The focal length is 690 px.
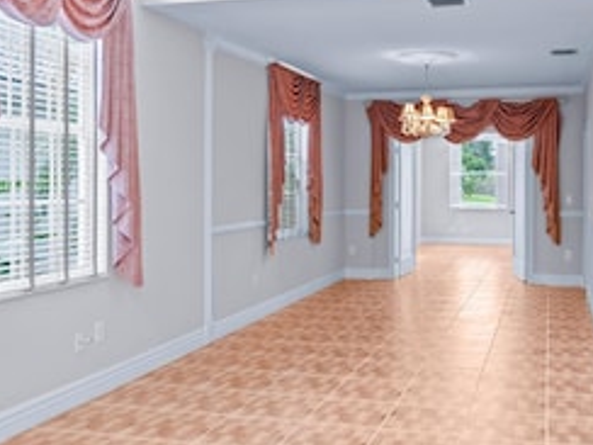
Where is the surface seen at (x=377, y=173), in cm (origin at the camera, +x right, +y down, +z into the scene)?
(114, -68, 926)

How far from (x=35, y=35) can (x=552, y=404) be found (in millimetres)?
3726

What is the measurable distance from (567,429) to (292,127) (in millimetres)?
4992

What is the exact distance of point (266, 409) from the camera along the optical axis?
420 centimetres

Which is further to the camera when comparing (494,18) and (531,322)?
(531,322)

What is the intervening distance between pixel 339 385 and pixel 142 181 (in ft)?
6.31

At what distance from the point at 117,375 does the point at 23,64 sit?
2.06 meters

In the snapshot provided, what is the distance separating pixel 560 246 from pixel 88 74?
21.3 feet

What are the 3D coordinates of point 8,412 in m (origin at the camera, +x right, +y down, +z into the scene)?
(-1.48, 0.98, 3.92)

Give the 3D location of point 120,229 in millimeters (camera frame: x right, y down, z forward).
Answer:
(-1099, 29, 4608)

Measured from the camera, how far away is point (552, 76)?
773cm

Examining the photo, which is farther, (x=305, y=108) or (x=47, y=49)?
(x=305, y=108)

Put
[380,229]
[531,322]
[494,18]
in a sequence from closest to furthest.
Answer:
[494,18]
[531,322]
[380,229]

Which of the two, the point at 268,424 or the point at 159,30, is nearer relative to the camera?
the point at 268,424

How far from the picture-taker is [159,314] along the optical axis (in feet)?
17.0

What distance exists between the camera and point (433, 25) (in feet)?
17.3

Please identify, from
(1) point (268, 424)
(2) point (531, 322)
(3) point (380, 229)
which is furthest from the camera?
(3) point (380, 229)

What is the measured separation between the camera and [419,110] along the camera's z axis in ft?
24.5

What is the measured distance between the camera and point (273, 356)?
546 cm

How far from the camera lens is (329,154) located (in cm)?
906

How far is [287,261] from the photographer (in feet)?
25.0

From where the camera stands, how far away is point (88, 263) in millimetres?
4556

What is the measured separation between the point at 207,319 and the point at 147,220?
1.25m
